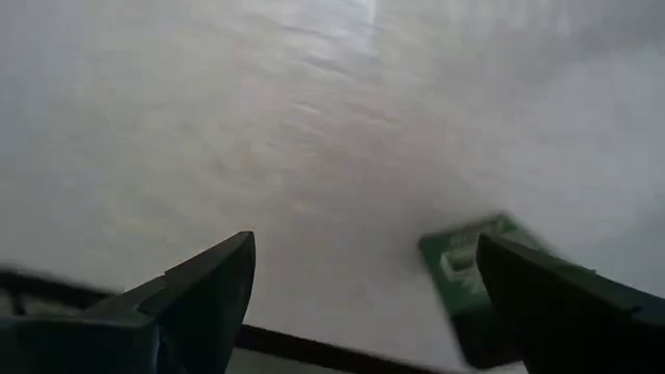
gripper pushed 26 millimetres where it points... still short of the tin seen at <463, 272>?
yep
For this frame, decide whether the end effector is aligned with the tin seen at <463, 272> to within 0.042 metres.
nope
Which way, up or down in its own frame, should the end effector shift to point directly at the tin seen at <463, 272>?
down
